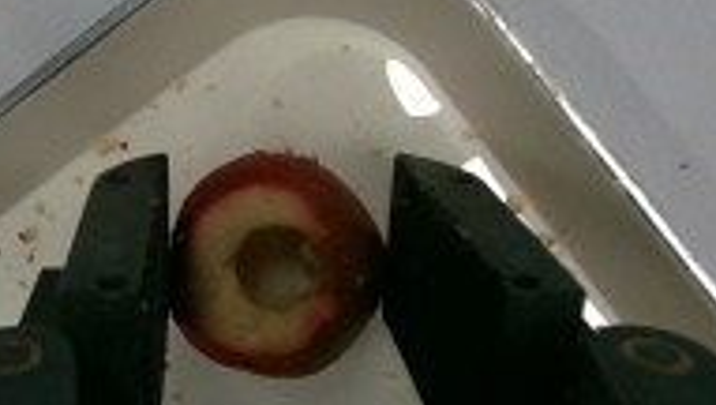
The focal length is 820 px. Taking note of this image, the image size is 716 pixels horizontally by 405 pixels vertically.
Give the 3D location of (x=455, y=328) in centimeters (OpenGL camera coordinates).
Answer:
(0.9, -1.2, -8.2)

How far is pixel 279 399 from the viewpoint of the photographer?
120 mm

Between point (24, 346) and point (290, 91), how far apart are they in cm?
6.5

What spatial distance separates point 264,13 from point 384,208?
0.109 feet

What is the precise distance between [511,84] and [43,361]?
0.07m

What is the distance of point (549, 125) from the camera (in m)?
0.11

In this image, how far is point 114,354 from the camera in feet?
0.22

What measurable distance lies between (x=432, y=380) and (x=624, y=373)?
23 mm

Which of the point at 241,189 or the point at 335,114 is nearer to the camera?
the point at 241,189

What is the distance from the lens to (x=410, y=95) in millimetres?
121

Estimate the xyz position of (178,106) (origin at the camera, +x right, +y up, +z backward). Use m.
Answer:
(-0.027, 0.014, -0.120)

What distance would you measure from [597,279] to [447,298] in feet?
0.14

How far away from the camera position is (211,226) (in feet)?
0.28

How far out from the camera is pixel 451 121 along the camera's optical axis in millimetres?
121

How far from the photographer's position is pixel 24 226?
120 millimetres

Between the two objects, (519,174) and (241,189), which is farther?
(519,174)

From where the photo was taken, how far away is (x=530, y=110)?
109mm

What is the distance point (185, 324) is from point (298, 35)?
52 mm

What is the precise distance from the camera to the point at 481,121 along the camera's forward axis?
0.390ft

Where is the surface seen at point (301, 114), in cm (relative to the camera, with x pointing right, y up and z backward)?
(-0.9, 1.3, -12.1)
